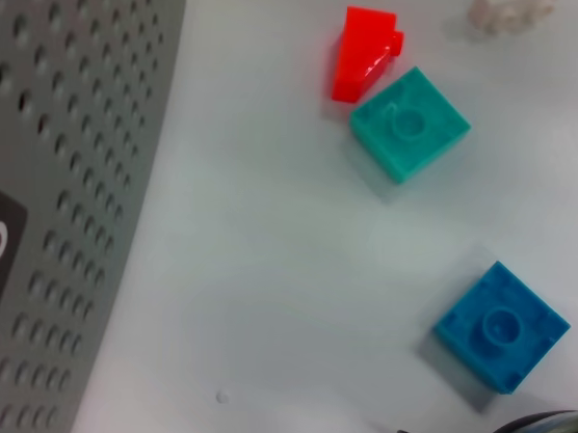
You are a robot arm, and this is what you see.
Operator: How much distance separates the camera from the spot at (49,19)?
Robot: 13.0 cm.
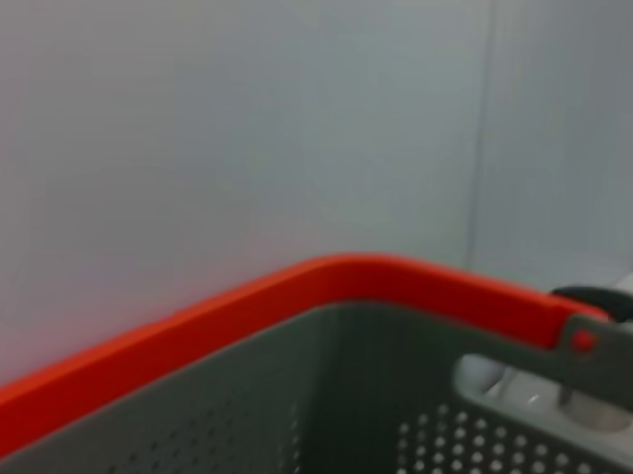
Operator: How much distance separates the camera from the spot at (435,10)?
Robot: 39.7 cm.
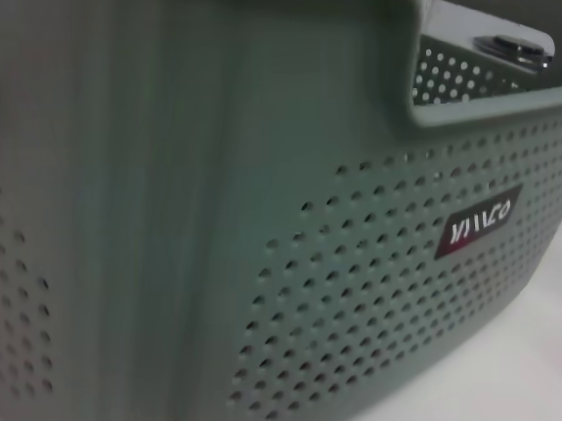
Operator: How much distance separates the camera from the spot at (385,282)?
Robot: 22.2 cm.
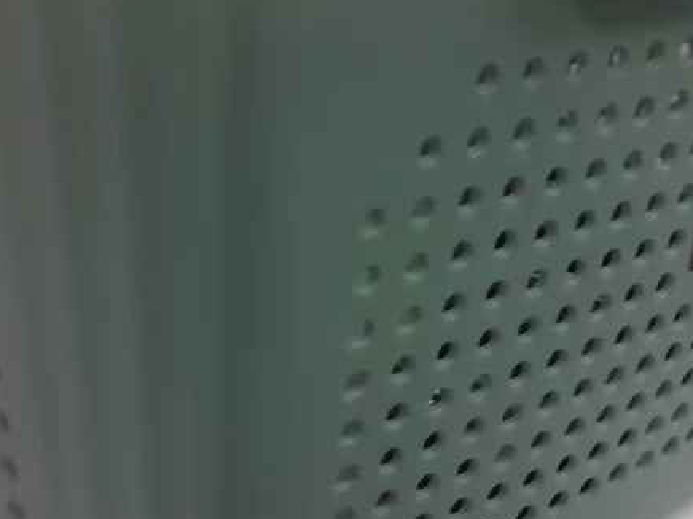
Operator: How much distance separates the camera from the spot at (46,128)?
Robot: 13.1 cm.
